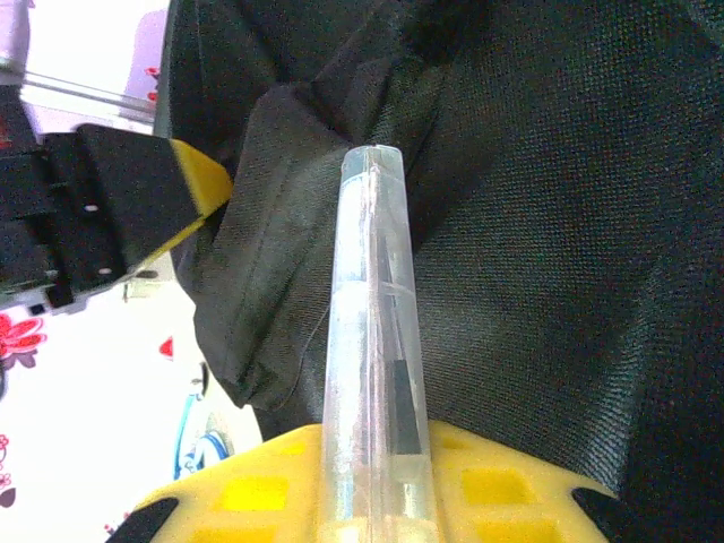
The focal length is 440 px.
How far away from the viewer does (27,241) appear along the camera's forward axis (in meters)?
0.13

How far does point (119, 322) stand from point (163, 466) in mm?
238

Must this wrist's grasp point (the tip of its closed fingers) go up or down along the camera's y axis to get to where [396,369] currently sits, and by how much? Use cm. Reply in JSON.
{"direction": "up", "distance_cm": 1.9}

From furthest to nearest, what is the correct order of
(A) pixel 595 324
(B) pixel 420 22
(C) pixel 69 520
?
(C) pixel 69 520 → (B) pixel 420 22 → (A) pixel 595 324

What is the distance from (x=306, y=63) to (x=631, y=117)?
0.484ft

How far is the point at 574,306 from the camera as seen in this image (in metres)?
0.11

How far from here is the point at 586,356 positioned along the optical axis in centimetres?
10.7

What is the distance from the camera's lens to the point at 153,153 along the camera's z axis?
0.18 m

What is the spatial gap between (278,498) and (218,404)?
445mm

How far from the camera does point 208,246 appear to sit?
214 millimetres

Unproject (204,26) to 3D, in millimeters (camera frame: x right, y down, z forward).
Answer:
(-81, -123, 219)

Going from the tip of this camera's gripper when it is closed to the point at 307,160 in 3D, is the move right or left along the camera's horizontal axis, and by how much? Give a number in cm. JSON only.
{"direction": "left", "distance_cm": 2.2}

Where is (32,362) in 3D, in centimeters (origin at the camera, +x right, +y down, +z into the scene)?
(-47.6, 12.9, 62.3)

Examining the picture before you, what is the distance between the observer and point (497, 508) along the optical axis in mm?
60

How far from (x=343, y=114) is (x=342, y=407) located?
11.3 centimetres

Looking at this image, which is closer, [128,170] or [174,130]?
[128,170]

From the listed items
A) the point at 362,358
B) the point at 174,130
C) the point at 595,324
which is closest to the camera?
the point at 362,358

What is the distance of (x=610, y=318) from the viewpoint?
103 mm

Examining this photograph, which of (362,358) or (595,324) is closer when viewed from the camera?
(362,358)

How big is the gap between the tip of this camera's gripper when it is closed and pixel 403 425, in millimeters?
25

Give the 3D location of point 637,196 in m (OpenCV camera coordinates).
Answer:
(0.060, -0.017, 0.097)

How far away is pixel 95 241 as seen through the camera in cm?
17.1

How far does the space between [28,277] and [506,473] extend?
0.14 meters

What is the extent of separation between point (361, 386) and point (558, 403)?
0.06 metres

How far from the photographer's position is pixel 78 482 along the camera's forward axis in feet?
2.05

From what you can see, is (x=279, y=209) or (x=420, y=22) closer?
(x=420, y=22)

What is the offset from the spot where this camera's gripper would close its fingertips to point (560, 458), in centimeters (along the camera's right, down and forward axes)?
(4.7, 1.0, 1.6)
